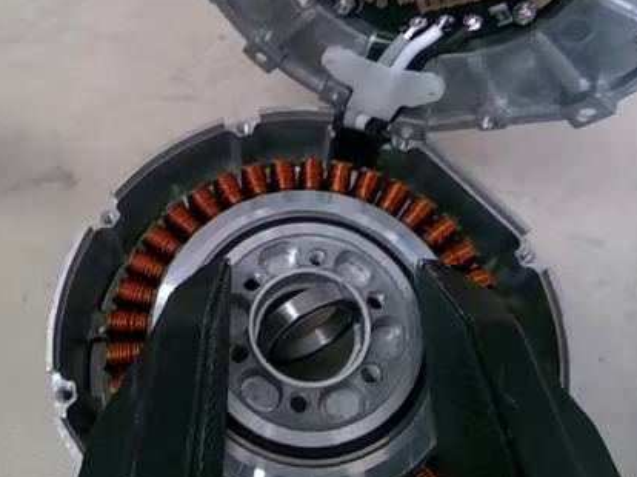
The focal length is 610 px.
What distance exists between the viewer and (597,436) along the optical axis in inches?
2.64

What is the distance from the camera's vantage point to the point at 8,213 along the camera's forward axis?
147 mm

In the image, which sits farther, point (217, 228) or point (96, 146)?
point (96, 146)

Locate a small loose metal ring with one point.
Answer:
(308, 328)

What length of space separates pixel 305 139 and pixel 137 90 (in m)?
0.07

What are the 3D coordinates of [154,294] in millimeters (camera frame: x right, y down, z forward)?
(-31, 11, 114)

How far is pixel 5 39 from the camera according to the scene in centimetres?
17.5

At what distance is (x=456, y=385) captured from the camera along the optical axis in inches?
3.16

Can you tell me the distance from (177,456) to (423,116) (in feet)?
0.28

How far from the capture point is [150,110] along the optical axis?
0.17 m

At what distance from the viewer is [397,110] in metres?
0.12

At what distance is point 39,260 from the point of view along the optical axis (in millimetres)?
144

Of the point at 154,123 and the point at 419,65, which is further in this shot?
the point at 154,123

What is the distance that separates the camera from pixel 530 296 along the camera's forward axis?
0.392 ft

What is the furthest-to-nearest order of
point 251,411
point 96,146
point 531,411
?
point 96,146
point 251,411
point 531,411

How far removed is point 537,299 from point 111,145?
11.1 centimetres

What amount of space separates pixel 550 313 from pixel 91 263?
0.277ft

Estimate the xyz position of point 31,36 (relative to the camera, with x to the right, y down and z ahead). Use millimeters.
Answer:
(-89, -63, 177)
